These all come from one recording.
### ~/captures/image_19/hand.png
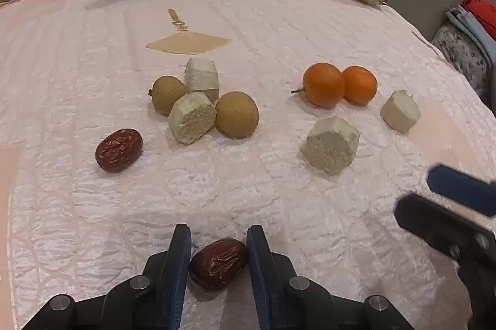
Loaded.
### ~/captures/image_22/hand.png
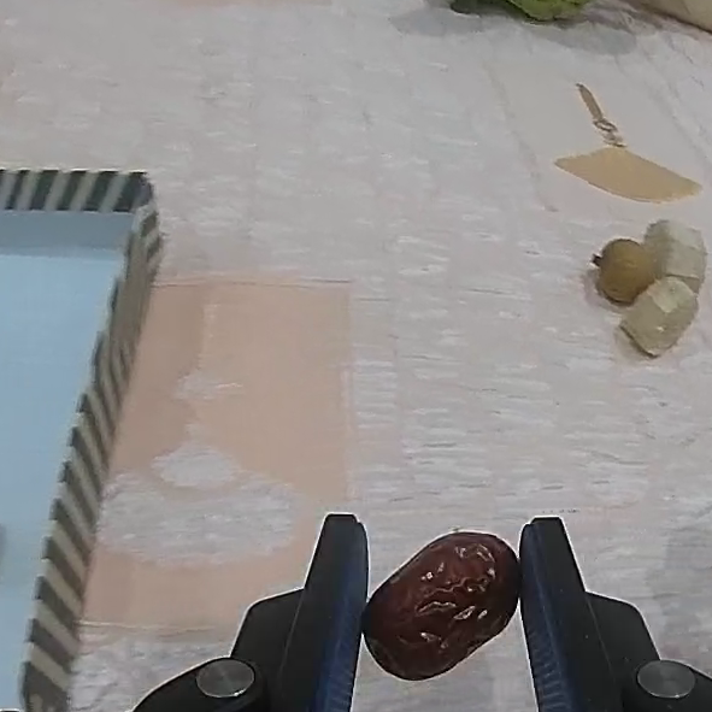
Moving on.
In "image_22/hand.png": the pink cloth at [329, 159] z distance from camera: 32.8cm
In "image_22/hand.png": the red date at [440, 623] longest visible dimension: 2.9cm
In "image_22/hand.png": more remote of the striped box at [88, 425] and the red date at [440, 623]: the striped box
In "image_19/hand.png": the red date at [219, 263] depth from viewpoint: 10.6cm
